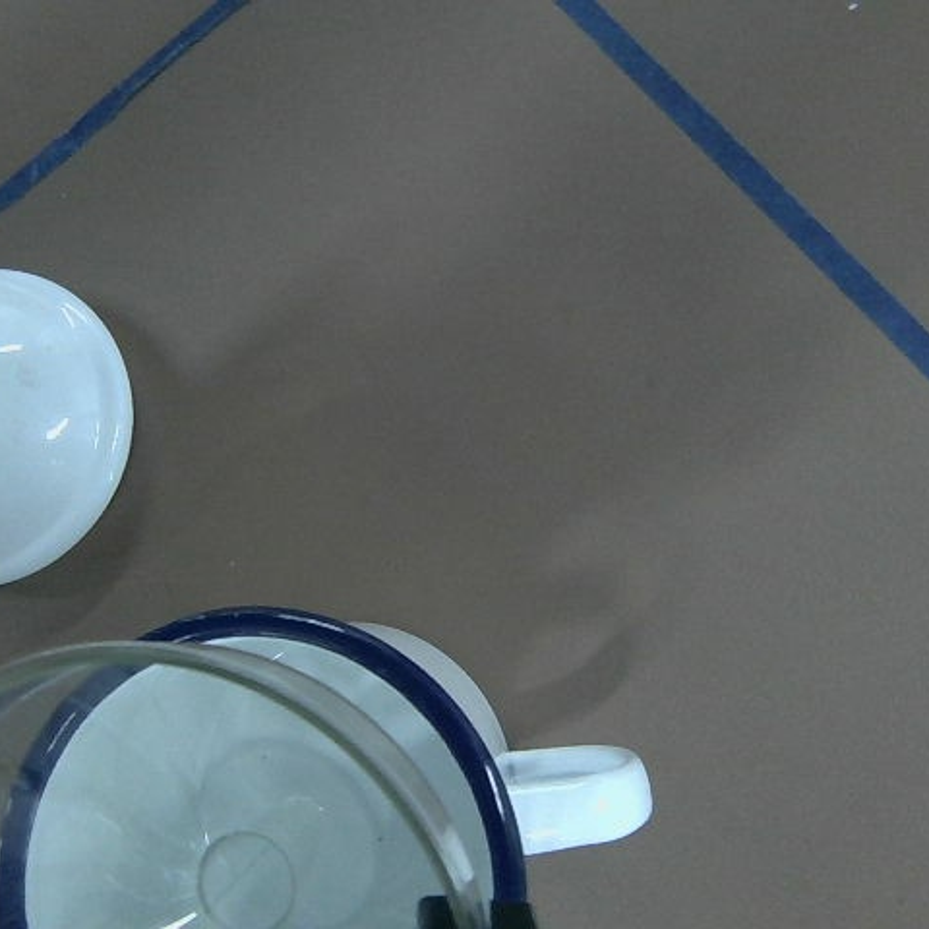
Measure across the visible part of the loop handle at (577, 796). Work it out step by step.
True size ≈ 2.4 cm
Endpoints: (570, 748), (586, 846)
Size in pixels = √((586 - 570)² + (846 - 748)²) = 99 px
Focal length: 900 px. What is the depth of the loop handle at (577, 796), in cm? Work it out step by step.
Distance from the camera = focal length × true size / size in pixels = 900 × 2.4 / 99 = 21.8 cm
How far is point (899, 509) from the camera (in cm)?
26.1
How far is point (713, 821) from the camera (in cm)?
25.7
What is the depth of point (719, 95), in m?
0.29
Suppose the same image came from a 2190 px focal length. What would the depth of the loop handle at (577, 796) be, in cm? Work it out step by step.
Distance from the camera = focal length × true size / size in pixels = 2190 × 2.4 / 99 = 53.1 cm
